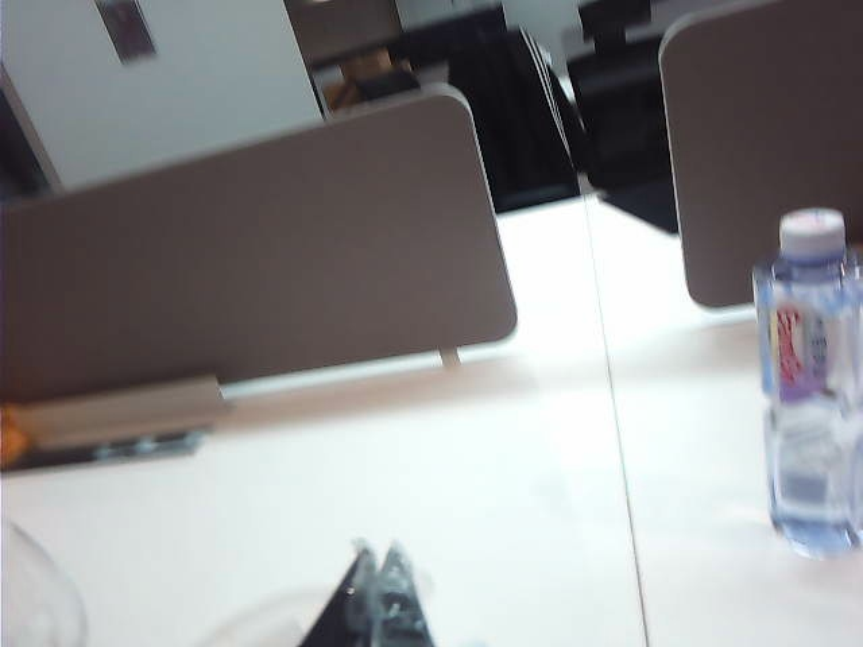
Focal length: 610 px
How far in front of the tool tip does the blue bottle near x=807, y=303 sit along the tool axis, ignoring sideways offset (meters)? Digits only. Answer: 0.239
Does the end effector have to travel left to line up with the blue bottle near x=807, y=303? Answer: nope
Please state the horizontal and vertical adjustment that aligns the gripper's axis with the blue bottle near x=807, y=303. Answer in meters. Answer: 0.208 right / 0.089 down
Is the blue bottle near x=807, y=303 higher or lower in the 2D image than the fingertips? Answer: higher
